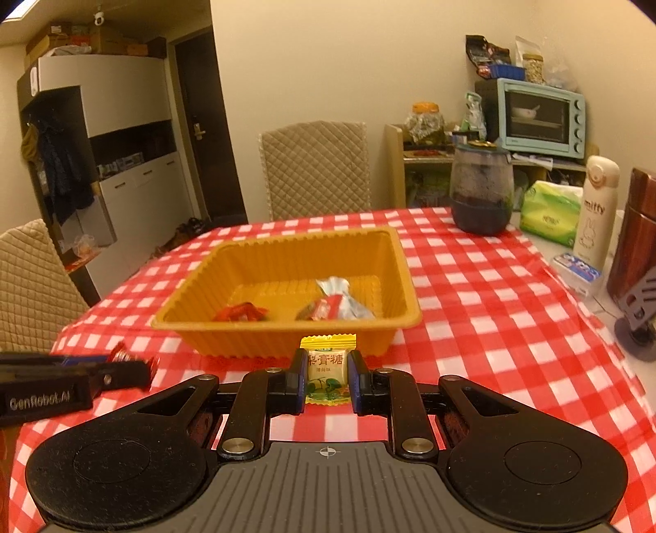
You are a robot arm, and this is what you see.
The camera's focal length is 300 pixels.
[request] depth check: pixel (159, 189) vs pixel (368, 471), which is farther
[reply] pixel (159, 189)
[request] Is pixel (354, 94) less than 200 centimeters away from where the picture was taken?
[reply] yes
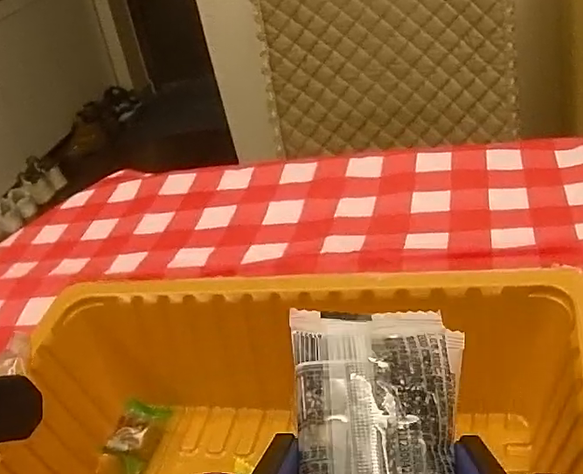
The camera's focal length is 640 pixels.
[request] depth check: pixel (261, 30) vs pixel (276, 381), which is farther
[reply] pixel (261, 30)
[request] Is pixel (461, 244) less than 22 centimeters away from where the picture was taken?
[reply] no
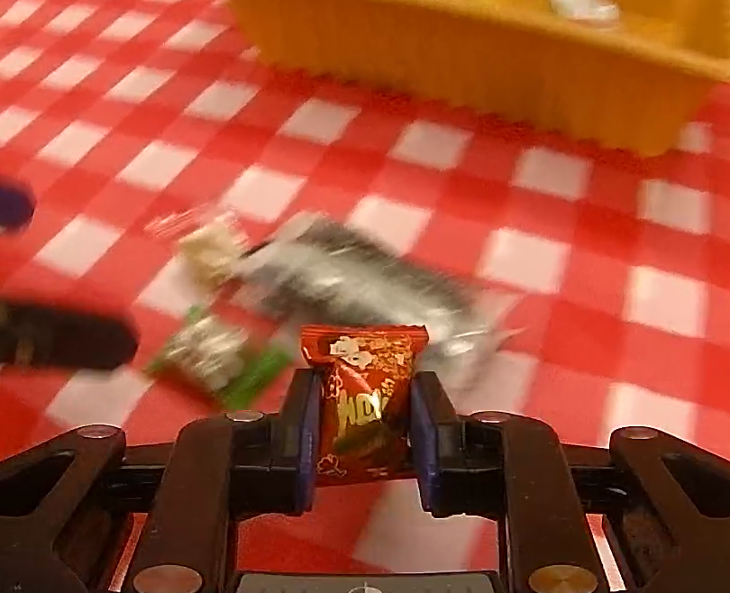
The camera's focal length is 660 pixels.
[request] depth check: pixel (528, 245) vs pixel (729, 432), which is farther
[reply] pixel (528, 245)
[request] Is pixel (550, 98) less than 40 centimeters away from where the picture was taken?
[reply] yes
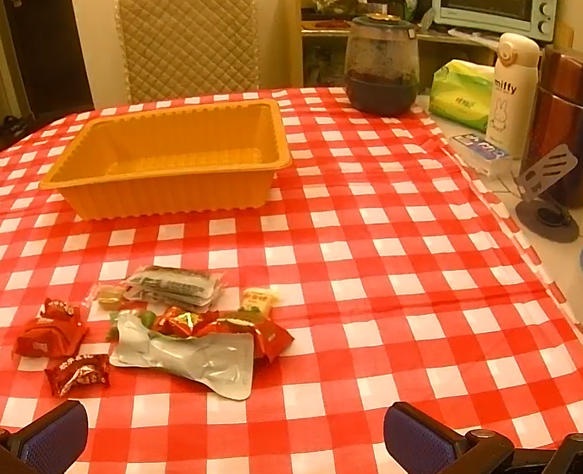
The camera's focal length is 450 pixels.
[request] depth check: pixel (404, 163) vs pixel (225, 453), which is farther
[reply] pixel (404, 163)
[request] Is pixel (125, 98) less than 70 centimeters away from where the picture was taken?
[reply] no
